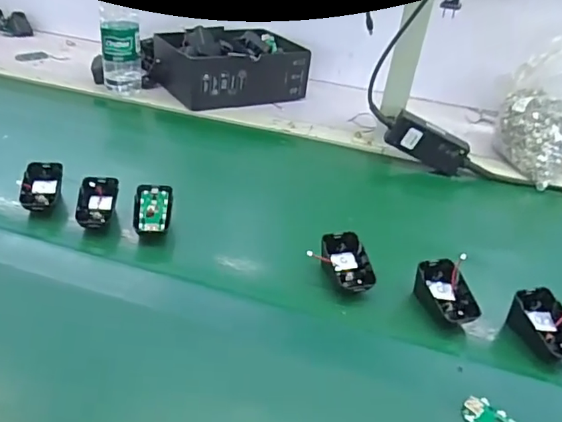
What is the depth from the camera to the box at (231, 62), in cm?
96.3
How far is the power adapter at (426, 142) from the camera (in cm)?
76.1
